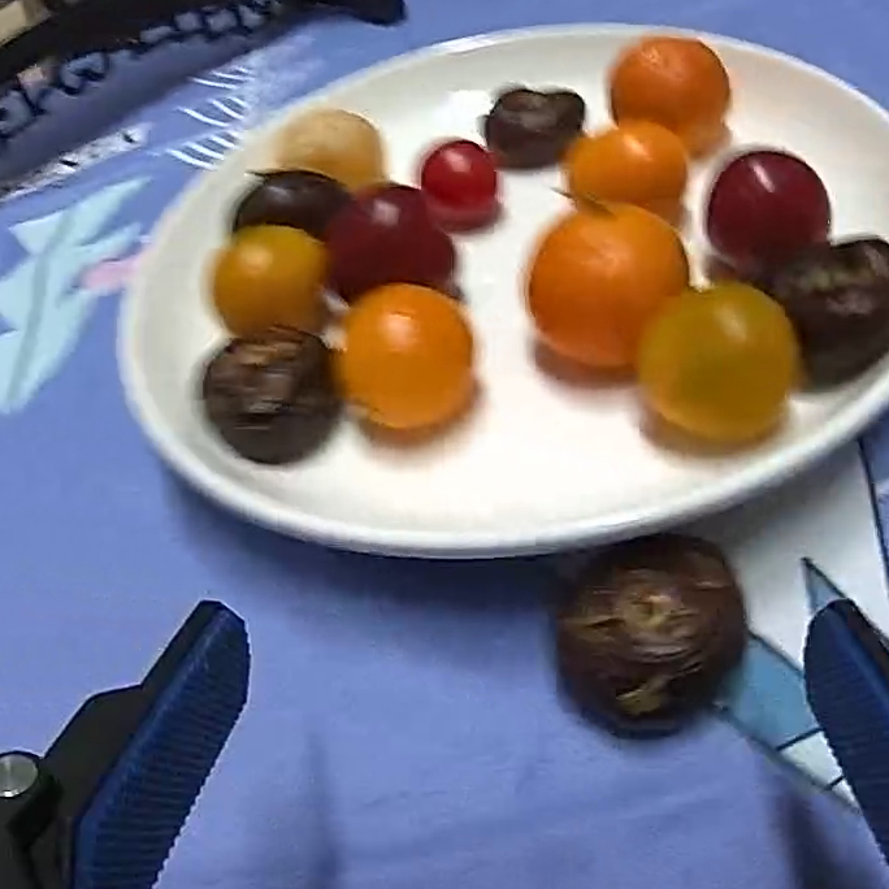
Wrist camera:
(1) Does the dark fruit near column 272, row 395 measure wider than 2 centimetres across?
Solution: Yes
